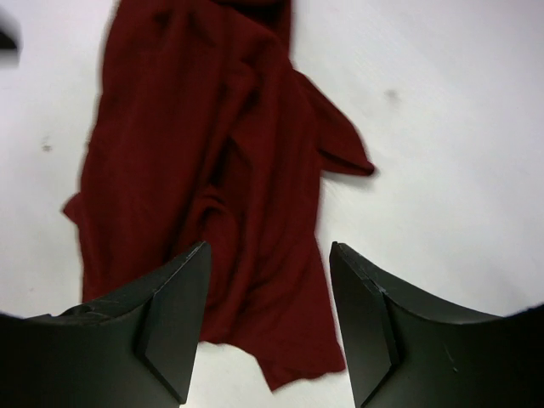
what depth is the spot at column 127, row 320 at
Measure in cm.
Seen from the camera, the spot at column 127, row 320 lies at a depth of 6.7 cm.
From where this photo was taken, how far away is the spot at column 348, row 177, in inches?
The distance between the lens and the spot at column 348, row 177 is 12.7 in.
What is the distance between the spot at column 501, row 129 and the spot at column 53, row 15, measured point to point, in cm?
The Euclidean distance from the spot at column 501, row 129 to the spot at column 53, row 15 measures 48.0 cm.
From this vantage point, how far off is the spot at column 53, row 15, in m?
The distance from the camera to the spot at column 53, row 15 is 0.362 m.
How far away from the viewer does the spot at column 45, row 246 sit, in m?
The spot at column 45, row 246 lies at roughly 0.333 m from the camera.
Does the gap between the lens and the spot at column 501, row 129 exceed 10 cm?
yes
